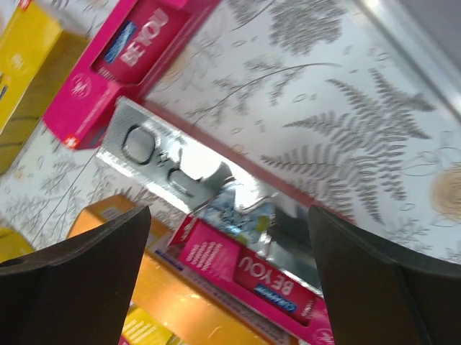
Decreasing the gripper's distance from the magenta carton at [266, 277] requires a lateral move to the right.
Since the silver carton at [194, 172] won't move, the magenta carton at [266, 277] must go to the left in the image to meet it.
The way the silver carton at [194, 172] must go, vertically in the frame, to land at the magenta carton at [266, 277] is down.
